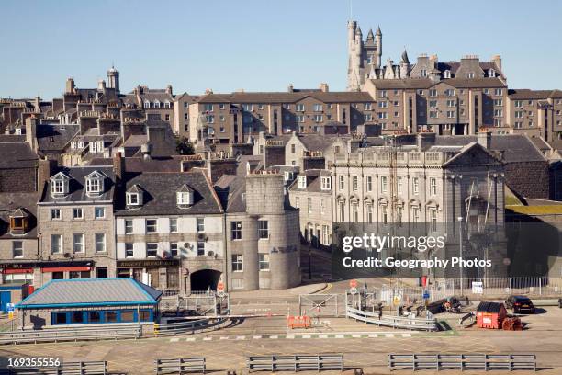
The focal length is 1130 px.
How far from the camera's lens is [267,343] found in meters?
64.5

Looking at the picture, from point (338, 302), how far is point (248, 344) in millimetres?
13338

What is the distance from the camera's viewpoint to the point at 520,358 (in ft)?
189

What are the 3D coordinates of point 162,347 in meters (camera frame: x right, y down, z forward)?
(-6.65, 9.03, 63.84)

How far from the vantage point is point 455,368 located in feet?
188

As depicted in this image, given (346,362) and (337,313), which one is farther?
(337,313)

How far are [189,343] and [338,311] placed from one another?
12.3 m

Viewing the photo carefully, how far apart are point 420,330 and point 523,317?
7.81m

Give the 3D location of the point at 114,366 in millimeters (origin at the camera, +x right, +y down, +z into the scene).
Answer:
(-8728, 9353, 59312)

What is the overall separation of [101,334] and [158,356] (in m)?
7.05

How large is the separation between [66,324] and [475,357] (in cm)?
2509

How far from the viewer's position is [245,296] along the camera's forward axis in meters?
79.8

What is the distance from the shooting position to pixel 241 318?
235 ft

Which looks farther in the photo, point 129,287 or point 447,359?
point 129,287

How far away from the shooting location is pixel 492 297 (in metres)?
78.4

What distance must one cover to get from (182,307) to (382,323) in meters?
13.5

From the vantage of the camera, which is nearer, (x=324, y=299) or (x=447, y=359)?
(x=447, y=359)

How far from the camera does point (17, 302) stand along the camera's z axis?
7456 centimetres

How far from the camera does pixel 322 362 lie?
57.2m

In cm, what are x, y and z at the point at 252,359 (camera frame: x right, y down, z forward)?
(-143, 879, 5781)

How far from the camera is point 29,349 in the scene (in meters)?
64.1
